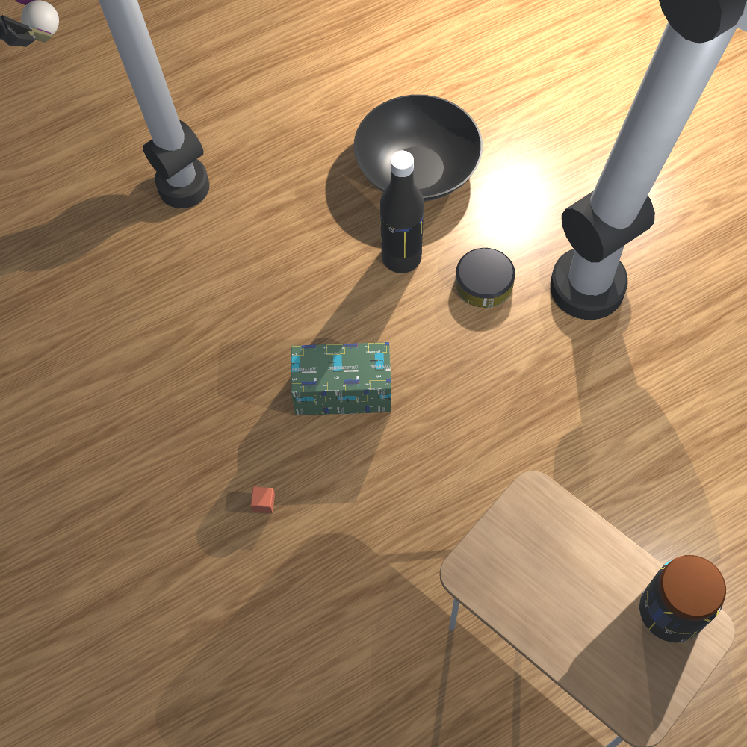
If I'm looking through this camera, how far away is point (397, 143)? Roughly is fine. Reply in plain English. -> Its depth is about 1.7 m.
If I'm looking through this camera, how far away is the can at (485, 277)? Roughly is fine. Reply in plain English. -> Its depth is about 1.6 m.
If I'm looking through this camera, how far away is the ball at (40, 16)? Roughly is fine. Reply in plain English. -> Its depth is about 1.7 m.
